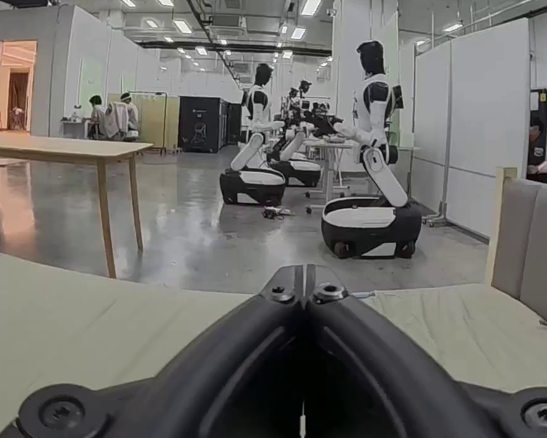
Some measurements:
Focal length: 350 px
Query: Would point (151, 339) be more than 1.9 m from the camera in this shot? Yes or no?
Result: no
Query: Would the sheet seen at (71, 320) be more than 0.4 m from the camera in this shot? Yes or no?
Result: yes
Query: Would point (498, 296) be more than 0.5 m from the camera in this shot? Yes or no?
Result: yes
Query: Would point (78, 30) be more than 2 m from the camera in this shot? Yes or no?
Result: yes
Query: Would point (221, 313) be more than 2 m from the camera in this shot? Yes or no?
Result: no
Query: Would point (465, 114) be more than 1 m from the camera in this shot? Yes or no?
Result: yes
